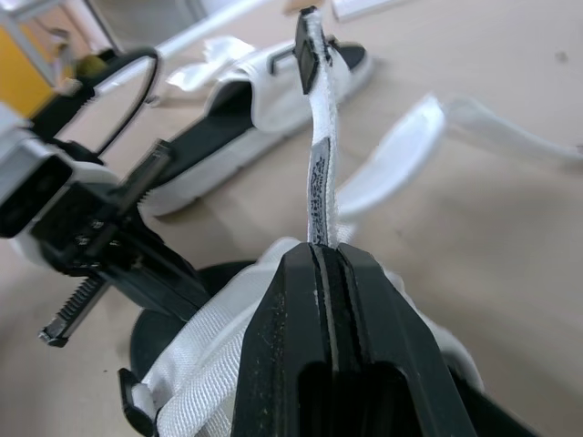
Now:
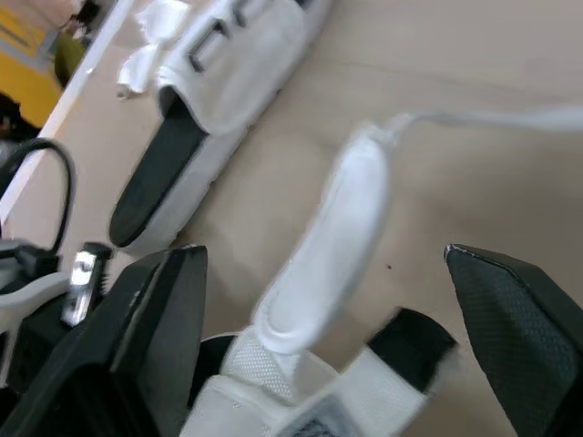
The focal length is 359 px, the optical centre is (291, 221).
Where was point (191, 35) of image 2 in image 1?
[273, 50]
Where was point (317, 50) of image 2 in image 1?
[353, 102]
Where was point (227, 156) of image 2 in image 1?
[260, 152]
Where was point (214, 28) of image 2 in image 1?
[292, 51]
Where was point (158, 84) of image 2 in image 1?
[232, 74]
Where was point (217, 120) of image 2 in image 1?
[266, 119]
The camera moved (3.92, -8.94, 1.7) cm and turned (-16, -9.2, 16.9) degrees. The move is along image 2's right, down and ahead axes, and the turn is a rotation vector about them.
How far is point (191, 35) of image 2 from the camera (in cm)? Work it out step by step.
Match in image 1: (273, 50)
Lens distortion: small
Without the rotation = (273, 50) rotated by (16, 9.2, -16.9) degrees = (257, -86)
Disparity in y = -86 − 35 = -121 px
Pixels from centre = -86 − 221 = -307 px
Depth = (focal length × move down − pixels from centre × move ahead) ÷ disparity = (359 × (-8.94) − (-307) × 1.7) ÷ (-121) = (-3209.46 − (-521.9)) ÷ (-121) = -2687.56 ÷ (-121) = 22.2 cm
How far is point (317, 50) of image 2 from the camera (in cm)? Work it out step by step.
Match in image 1: (353, 102)
Lens distortion: small
Without the rotation = (353, 102) rotated by (16, 9.2, -16.9) degrees = (367, -56)
Disparity in y = -56 − 50 = -106 px
Pixels from centre = -56 − 221 = -277 px
Depth = (focal length × move down − pixels from centre × move ahead) ÷ disparity = (359 × (-8.94) − (-277) × 1.7) ÷ (-106) = (-3209.46 − (-470.9)) ÷ (-106) = -2738.56 ÷ (-106) = 25.8 cm
